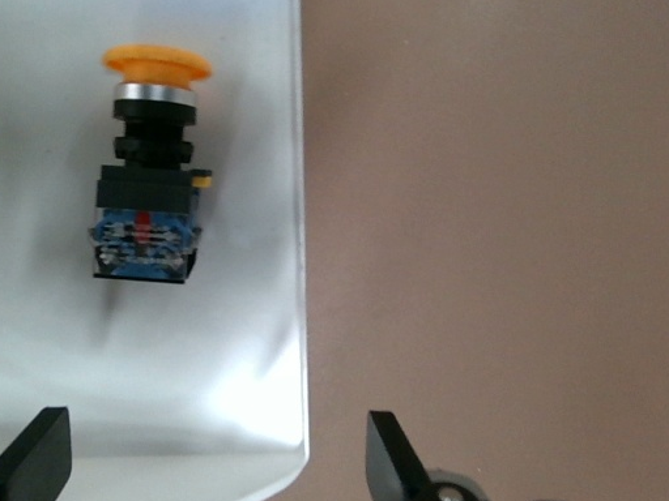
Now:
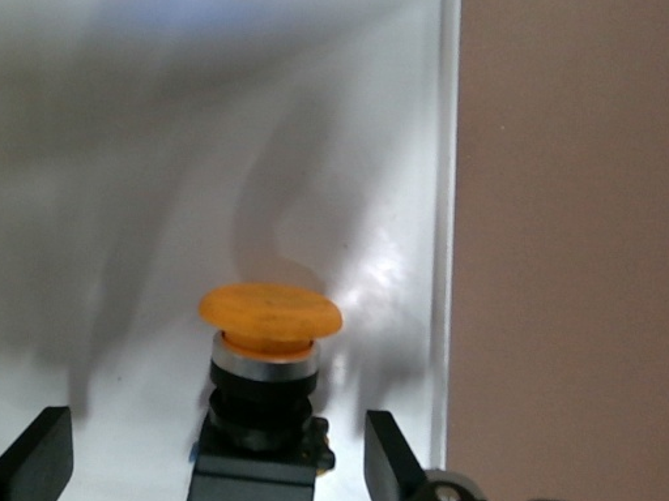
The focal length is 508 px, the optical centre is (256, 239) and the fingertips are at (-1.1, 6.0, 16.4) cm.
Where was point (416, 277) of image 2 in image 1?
[276, 61]
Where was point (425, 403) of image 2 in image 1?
[287, 156]
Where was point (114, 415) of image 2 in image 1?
[45, 176]
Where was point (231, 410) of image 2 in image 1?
[128, 133]
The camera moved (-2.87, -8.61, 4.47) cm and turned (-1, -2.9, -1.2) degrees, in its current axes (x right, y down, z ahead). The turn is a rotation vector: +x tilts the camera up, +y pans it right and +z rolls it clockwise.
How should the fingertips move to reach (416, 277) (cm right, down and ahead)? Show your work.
Match in image 1: (276, 61)
Lens distortion: small
With the camera's turn undone = (276, 61) rotated by (1, 2.9, 1.2) degrees = (306, 51)
Disparity in y = 51 − 277 = -226 px
Pixels from centre = 51 − 239 = -188 px
Depth = (focal length × move down − pixels from centre × move ahead) / disparity = (508 × (-8.61) − (-188) × 4.47) / (-226) = (-4373.88 − (-840.36)) / (-226) = -3533.52 / (-226) = 15.6 cm
Right of the camera = (x − centre x) × depth / focal length = (416 − 256) × 15.6 / 508 = 4.9 cm
Down from the camera = (y − centre y) × depth / focal length = (277 − 239) × 15.6 / 508 = 1.2 cm
Offset = (right, down, depth) − fingertips = (4.9, 1.2, 15.6) − (-1.1, 6.0, 16.4) = (6.0, -4.8, -0.8) cm
If I closed now, would that point be between the fingertips? no
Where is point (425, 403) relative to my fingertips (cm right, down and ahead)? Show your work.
Match in image 1: (287, 156)
Lens distortion: small
With the camera's turn undone = (287, 156) rotated by (1, 2.9, 1.2) degrees = (315, 147)
Disparity in y = 147 − 403 = -256 px
Pixels from centre = 147 − 239 = -92 px
Depth = (focal length × move down − pixels from centre × move ahead) / disparity = (508 × (-8.61) − (-92) × 4.47) / (-256) = (-4373.88 − (-411.24)) / (-256) = -3962.64 / (-256) = 15.5 cm
Right of the camera = (x − centre x) × depth / focal length = (425 − 256) × 15.5 / 508 = 5.2 cm
Down from the camera = (y − centre y) × depth / focal length = (403 − 239) × 15.5 / 508 = 5.0 cm
Offset = (right, down, depth) − fingertips = (5.2, 5.0, 15.5) − (-1.1, 6.0, 16.4) = (6.3, -1.0, -0.9) cm
If I closed now, would that point be between the fingertips? no
